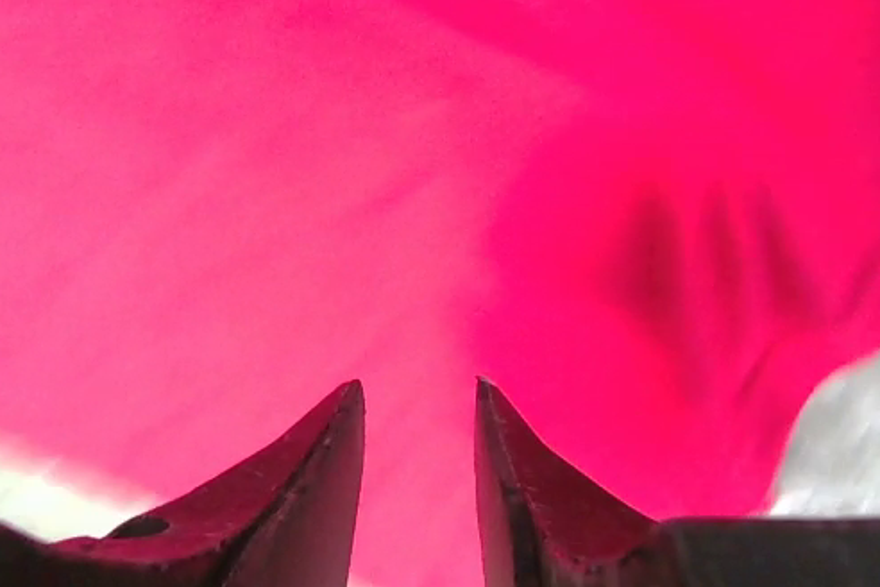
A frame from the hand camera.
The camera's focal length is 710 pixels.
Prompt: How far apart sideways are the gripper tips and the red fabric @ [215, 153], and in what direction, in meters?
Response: Left: 0.056m.

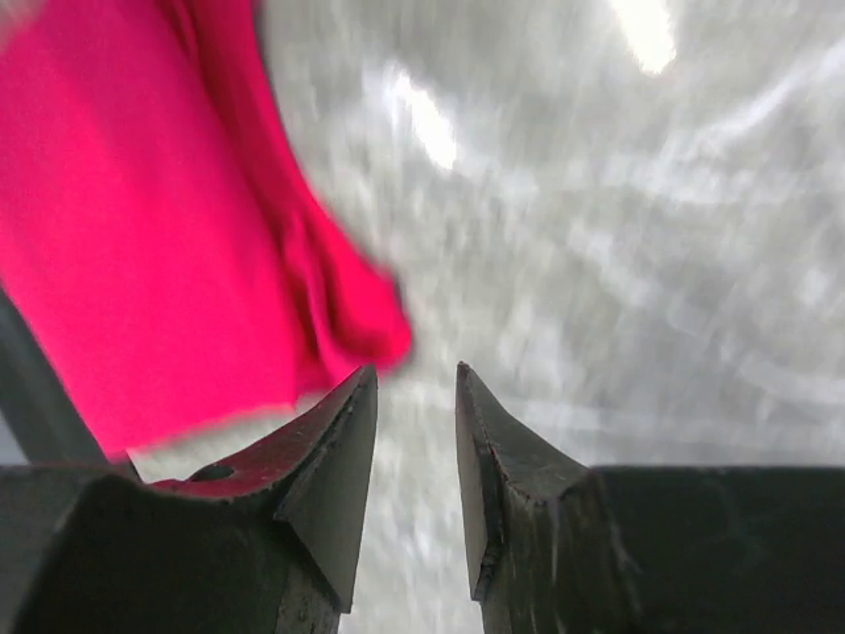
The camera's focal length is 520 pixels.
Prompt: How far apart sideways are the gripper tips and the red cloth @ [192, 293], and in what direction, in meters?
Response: Left: 0.116m.

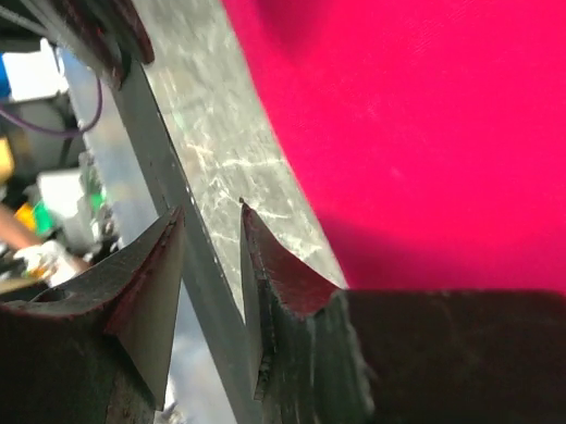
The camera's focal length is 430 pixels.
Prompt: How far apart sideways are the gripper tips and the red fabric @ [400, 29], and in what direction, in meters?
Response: Right: 0.058m.

